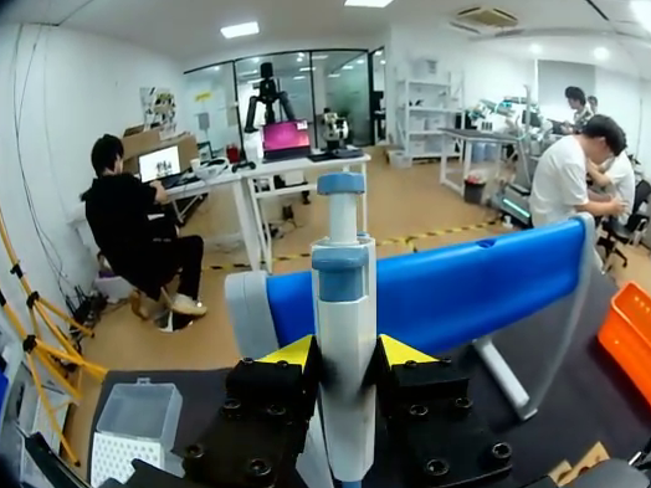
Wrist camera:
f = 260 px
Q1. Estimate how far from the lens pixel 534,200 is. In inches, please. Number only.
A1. 43.2

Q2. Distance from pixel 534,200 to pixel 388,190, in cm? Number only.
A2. 211.5

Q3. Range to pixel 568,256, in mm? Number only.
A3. 151

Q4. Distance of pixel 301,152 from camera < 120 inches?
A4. Yes.

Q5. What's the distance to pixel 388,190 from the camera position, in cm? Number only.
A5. 313.7

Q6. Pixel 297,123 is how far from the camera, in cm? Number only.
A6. 179.0

